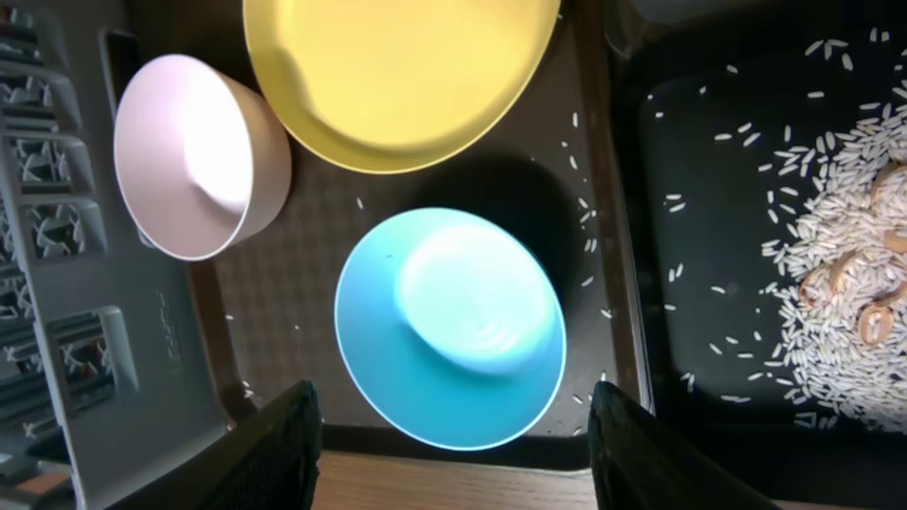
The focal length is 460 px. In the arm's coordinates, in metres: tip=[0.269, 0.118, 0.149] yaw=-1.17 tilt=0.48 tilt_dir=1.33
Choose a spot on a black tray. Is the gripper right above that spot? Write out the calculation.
Black tray: pixel (839, 466)
Where the gripper would land: (568, 279)
Offset right in the image ≈ 0.119 m
Offset up in the image ≈ -0.071 m
Image right, in the arm's axes = (cos(yaw), sin(yaw)) = (cos(-1.17), sin(-1.17)) = (0.390, -0.921)
Image up, in the arm's axes = (-sin(yaw), cos(yaw)) = (0.921, 0.390)
Move = offset right × image right + offset up × image up = 0.119 × (0.390, -0.921) + (-0.071) × (0.921, 0.390) = (-0.019, -0.137) m
New position = tip + move = (0.269, 0.118) + (-0.019, -0.137) = (0.250, -0.019) m
Distance to move = √((-0.019)² + (-0.137)²) = 0.138 m
Lined up (within 0.02 m)? 0.138 ≥ 0.02, so no
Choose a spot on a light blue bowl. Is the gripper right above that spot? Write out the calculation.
Light blue bowl: pixel (464, 391)
Where the gripper would land: (568, 279)
Offset right in the image ≈ -0.052 m
Offset up in the image ≈ -0.066 m
Image right, in the arm's axes = (cos(yaw), sin(yaw)) = (cos(-1.17), sin(-1.17)) = (0.390, -0.921)
Image up, in the arm's axes = (-sin(yaw), cos(yaw)) = (0.921, 0.390)
Move = offset right × image right + offset up × image up = -0.052 × (0.390, -0.921) + (-0.066) × (0.921, 0.390) = (-0.081, 0.022) m
New position = tip + move = (0.269, 0.118) + (-0.081, 0.022) = (0.188, 0.140) m
Distance to move = √((-0.081)² + 0.022²) = 0.084 m
Lined up (within 0.02 m)? 0.084 ≥ 0.02, so no
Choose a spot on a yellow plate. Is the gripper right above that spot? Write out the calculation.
Yellow plate: pixel (394, 77)
Where the gripper would land: (568, 279)
Offset right in the image ≈ -0.098 m
Offset up in the image ≈ 0.108 m
Image right, in the arm's axes = (cos(yaw), sin(yaw)) = (cos(-1.17), sin(-1.17)) = (0.390, -0.921)
Image up, in the arm's axes = (-sin(yaw), cos(yaw)) = (0.921, 0.390)
Move = offset right × image right + offset up × image up = -0.098 × (0.390, -0.921) + 0.108 × (0.921, 0.390) = (0.061, 0.132) m
New position = tip + move = (0.269, 0.118) + (0.061, 0.132) = (0.330, 0.250) m
Distance to move = √(0.061² + 0.132²) = 0.145 m
Lined up (within 0.02 m)? 0.145 ≥ 0.02, so no
